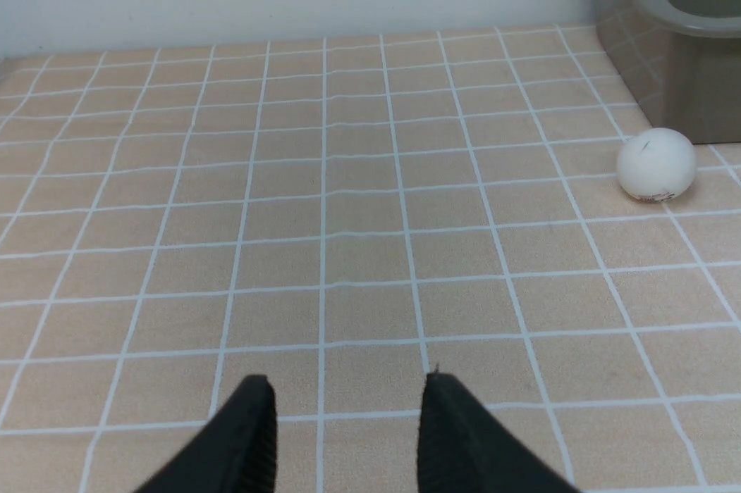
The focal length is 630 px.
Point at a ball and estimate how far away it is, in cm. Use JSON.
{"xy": [658, 159], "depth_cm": 34.0}
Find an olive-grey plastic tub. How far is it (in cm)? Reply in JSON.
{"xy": [693, 50], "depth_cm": 33.5}
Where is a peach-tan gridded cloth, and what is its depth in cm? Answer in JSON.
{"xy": [361, 182], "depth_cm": 39.0}
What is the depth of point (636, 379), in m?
0.276
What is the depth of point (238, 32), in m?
0.556
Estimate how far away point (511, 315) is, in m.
0.306
